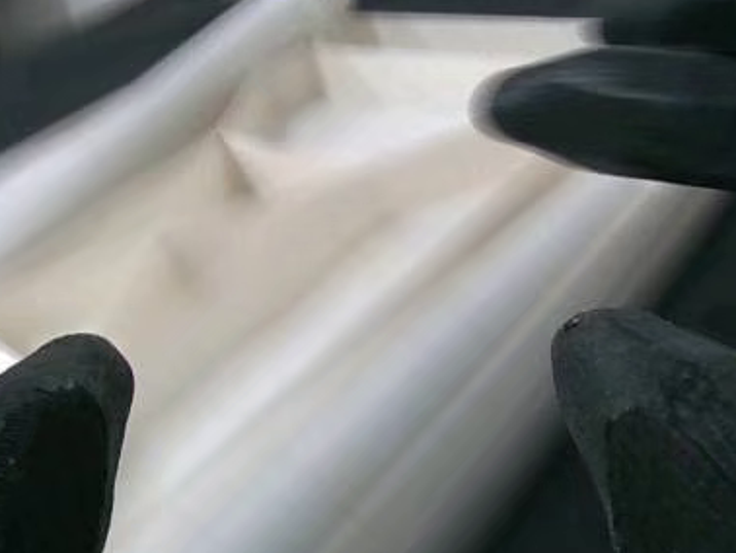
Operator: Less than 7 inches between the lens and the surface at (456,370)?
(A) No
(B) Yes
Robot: A
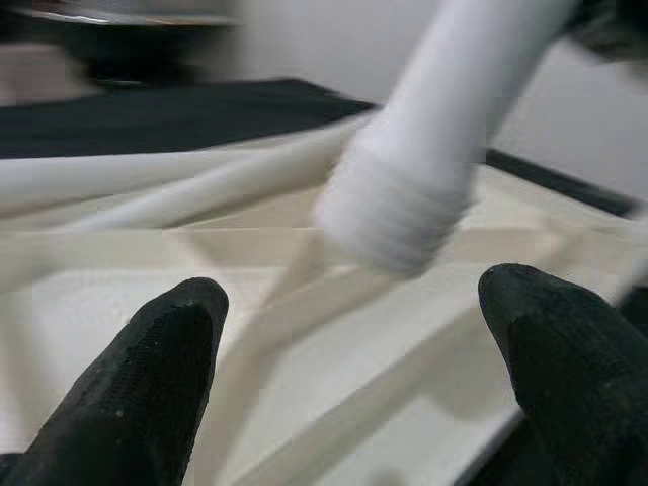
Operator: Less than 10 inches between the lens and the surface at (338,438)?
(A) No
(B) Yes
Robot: B
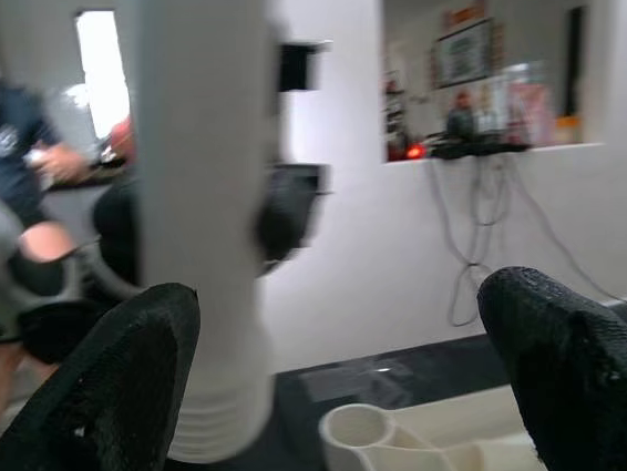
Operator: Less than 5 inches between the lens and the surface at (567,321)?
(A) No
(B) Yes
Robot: B
